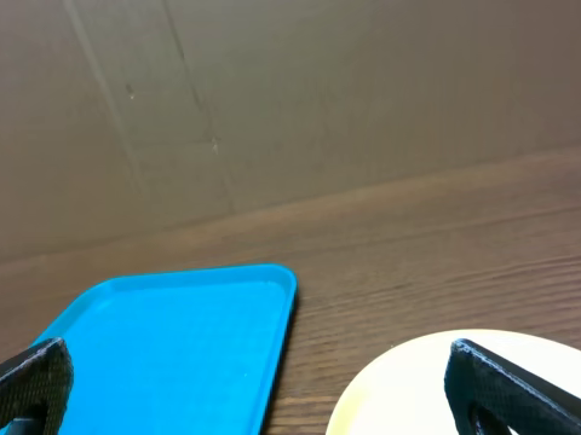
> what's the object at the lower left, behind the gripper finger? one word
Tray
> Depth reading at point (52, 402) in centimeters? A rough figure will do. Answer in JSON.
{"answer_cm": 8}
> From where this photo was taken, how far away is the plate @ (418, 387) in centimeters? A rough figure will do. Answer in JSON.
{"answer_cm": 27}
> With the tray @ (176, 343) as zero, what's the depth of point (253, 114) in centimeters? A rough figure will do. Answer in JSON.
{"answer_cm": 19}
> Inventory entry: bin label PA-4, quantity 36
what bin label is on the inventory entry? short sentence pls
The bin label is PA-4.
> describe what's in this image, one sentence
A blue tray and a round off-white plate sit on a brown wood-grain surface in front of a plain brownish panel, with two dark gripper fingers at the lower edges.
